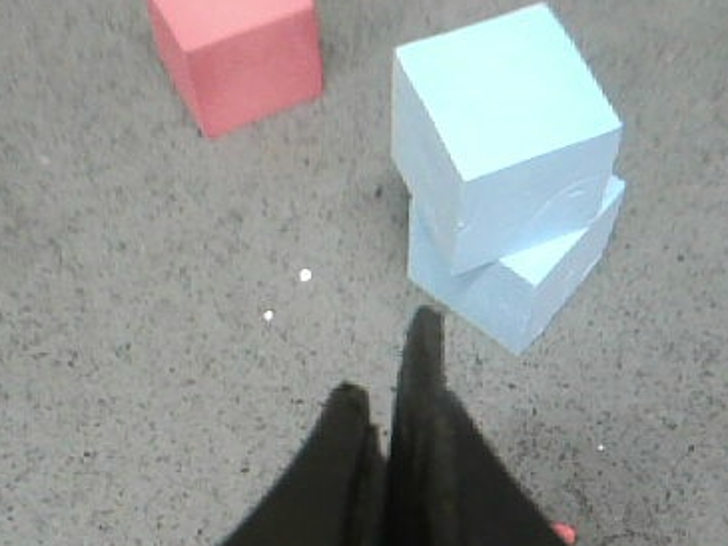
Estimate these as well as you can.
Could you estimate how far pixel column 308, row 48 is from the camera?
441 millimeters

Hey, which is nearer the camera, pixel column 389, row 242 or pixel column 276, row 533?
Pixel column 276, row 533

Pixel column 649, row 44 — depth?
488 millimeters

